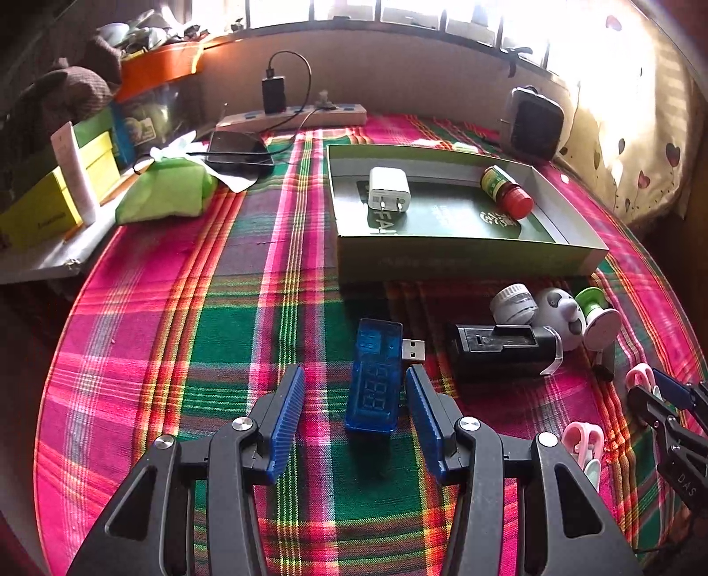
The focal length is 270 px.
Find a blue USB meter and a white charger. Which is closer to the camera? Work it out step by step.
Blue USB meter: pixel (374, 381), depth ≈ 11.3 cm
White charger: pixel (388, 188), depth ≈ 20.0 cm
Compare the depths: 11.3 < 20.0
Answer: blue USB meter
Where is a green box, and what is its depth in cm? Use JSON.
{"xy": [469, 262], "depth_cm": 15.6}
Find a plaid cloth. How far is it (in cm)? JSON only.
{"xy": [177, 337], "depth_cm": 13.6}
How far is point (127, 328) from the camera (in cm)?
13.6
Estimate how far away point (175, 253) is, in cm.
18.0
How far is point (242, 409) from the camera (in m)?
0.114
